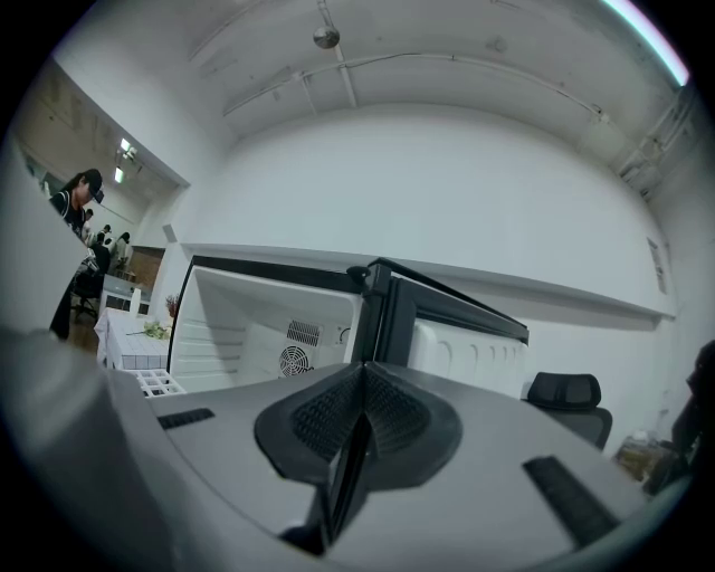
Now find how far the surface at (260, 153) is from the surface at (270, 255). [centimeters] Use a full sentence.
Between the surface at (270, 255) and the surface at (260, 153), the distance is 123.0 cm.
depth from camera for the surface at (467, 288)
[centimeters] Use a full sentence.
Along the camera's viewing axis, the surface at (467, 288) is 70.2 cm out.
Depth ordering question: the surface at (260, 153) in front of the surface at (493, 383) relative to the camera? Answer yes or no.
no
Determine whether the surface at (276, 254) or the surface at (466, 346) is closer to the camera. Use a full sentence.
Between the surface at (466, 346) and the surface at (276, 254), the nearer to the camera turns out to be the surface at (466, 346).
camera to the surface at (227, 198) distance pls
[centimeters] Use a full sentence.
Relative to the camera, the surface at (227, 198) sits at a depth of 121.2 cm.
